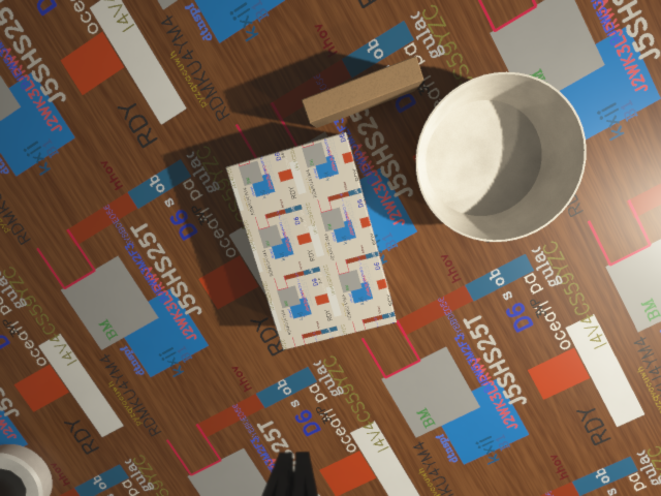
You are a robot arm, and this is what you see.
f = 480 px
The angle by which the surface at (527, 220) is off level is 76 degrees.
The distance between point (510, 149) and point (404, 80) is 0.14m.
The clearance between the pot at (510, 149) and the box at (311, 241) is 0.05m.
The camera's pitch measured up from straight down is 11 degrees.
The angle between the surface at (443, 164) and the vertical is 90 degrees.
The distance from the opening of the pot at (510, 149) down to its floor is 0.06m.
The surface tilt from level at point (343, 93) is 0 degrees.
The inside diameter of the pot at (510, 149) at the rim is 0.14m.
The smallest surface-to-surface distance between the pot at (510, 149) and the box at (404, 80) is 0.02m.
